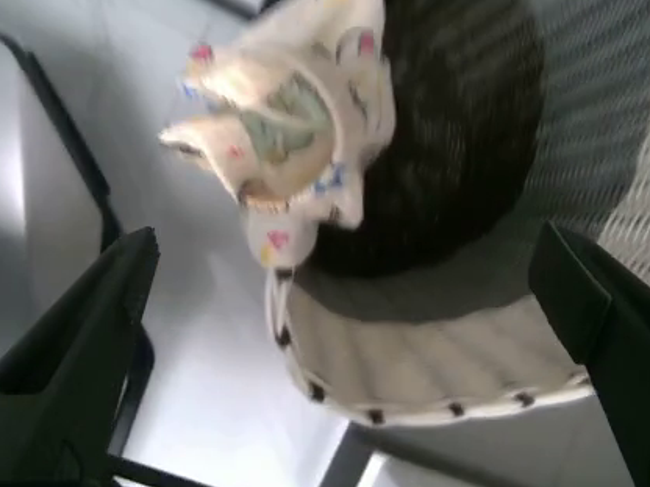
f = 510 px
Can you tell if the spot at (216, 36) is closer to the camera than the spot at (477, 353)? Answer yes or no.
no
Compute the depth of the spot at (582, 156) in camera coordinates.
51.2 centimetres
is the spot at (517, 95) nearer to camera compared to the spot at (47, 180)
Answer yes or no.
no
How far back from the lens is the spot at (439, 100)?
72.6 centimetres
